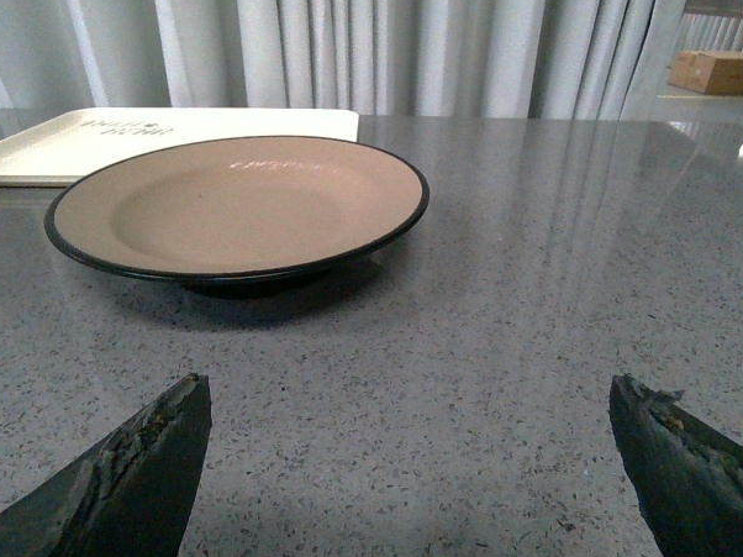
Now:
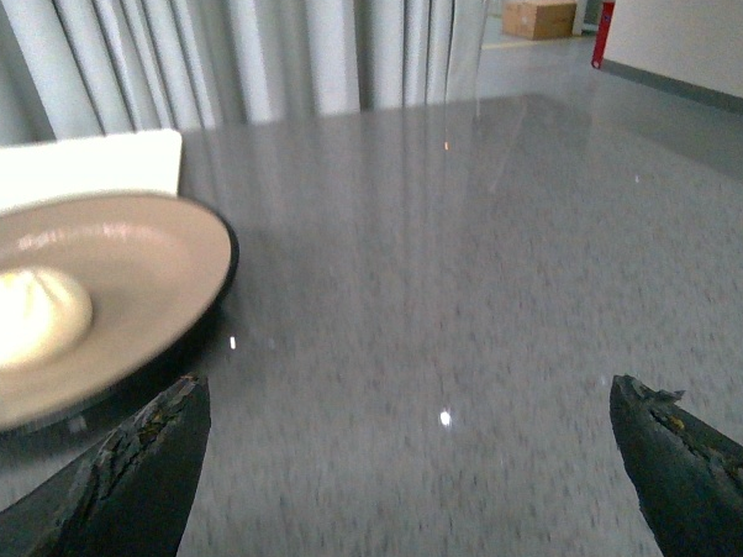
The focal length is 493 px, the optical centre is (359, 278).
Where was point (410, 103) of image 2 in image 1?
[580, 117]
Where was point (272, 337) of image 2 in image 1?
[442, 277]
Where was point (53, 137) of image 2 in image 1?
[246, 105]
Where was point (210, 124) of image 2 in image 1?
[382, 111]
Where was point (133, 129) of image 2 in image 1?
[314, 106]
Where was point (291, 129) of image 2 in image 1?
[459, 125]
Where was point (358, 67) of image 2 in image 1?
[533, 77]
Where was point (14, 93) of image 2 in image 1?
[224, 64]
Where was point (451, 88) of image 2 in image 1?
[627, 107]
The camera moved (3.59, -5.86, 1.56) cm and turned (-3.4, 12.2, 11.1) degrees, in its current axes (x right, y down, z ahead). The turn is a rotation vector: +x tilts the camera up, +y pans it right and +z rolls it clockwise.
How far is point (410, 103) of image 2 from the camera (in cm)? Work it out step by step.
In image 1: (580, 117)
Lens distortion: small
With the camera's turn undone = (580, 117) rotated by (3.4, -12.2, -11.1) degrees = (432, 67)
Disparity in y = 67 - 103 = -36 px
Pixels from centre = 67 - 278 = -211 px
Depth = (focal length × move down - pixels from centre × move ahead) / disparity = (493 × (-5.86) - (-211) × 1.56) / (-36) = (-2888.98 - (-329.16)) / (-36) = -2559.82 / (-36) = 71.1 cm
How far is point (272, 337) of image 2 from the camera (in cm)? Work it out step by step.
In image 1: (442, 277)
Lens distortion: small
With the camera's turn undone = (442, 277) rotated by (3.4, -12.2, -11.1) degrees = (332, 242)
Disparity in y = 242 - 337 = -95 px
Pixels from centre = 242 - 278 = -36 px
Depth = (focal length × move down - pixels from centre × move ahead) / disparity = (493 × (-5.86) - (-36) × 1.56) / (-95) = (-2888.98 - (-56.16)) / (-95) = -2832.82 / (-95) = 29.8 cm
